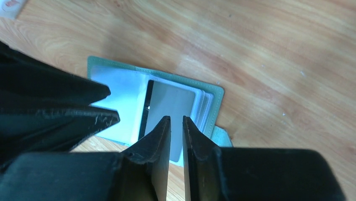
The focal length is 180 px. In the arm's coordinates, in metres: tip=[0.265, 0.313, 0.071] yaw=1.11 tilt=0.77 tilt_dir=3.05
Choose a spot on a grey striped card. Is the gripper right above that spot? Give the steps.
Grey striped card: pixel (167, 100)
Going straight down, the gripper lands at: (186, 108)
Gap right in the image ~ -0.020 m
Gap up in the image ~ 0.008 m
Image right, in the arm's axes = (cos(yaw), sin(yaw)) = (cos(1.11), sin(1.11)) = (0.445, 0.896)
Image up, in the arm's axes = (-sin(yaw), cos(yaw)) = (-0.896, 0.445)
Move = gap right * image right + gap up * image up = -0.020 * (0.445, 0.896) + 0.008 * (-0.896, 0.445) = (-0.016, -0.014) m
Goal = tip + move = (0.265, 0.313) + (-0.016, -0.014) = (0.249, 0.299) m
Distance to move = sqrt((-0.016)**2 + (-0.014)**2) = 0.021 m
Lined up (within 0.02 m)? 0.021 >= 0.02, so no
